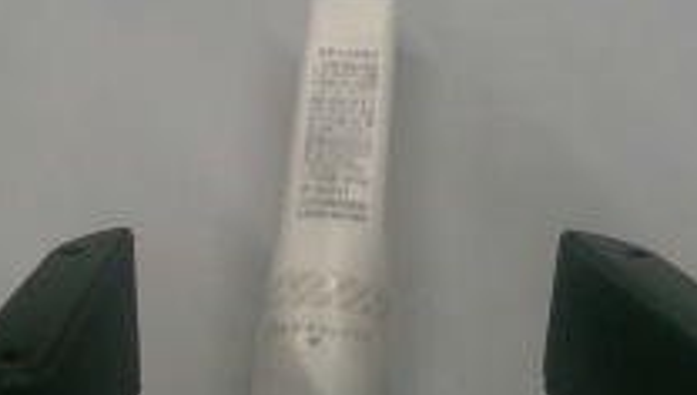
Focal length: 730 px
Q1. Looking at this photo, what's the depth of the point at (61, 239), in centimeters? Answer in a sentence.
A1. The point at (61, 239) lies at roughly 15.9 centimeters from the camera.

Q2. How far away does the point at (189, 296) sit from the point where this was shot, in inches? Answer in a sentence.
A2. From the viewpoint of this photo, the point at (189, 296) is 6.1 inches away.

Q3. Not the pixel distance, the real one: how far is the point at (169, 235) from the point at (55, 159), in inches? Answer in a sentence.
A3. In the real scene, the point at (169, 235) and the point at (55, 159) are separated by 1.4 inches, point to point.

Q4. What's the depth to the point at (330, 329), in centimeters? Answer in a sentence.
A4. In camera coordinates, the point at (330, 329) has a depth of 13.0 centimeters.

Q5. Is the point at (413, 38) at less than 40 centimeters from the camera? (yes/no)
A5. Yes

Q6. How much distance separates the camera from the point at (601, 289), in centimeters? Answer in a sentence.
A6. From where the picture was taken, the point at (601, 289) is about 9.1 centimeters away.

